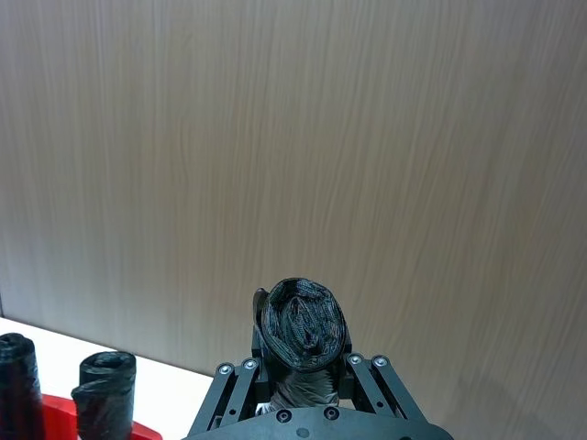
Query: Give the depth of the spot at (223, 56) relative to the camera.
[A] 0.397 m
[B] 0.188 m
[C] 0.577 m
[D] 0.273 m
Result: [A]
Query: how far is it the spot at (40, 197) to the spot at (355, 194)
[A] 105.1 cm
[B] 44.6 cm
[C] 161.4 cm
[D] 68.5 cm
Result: [B]
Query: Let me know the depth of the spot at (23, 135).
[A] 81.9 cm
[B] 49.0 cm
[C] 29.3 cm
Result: [B]
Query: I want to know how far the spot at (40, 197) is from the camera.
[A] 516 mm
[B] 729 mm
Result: [A]
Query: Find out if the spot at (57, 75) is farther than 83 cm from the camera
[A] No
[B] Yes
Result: [A]
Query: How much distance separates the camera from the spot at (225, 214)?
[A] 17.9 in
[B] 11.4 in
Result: [A]
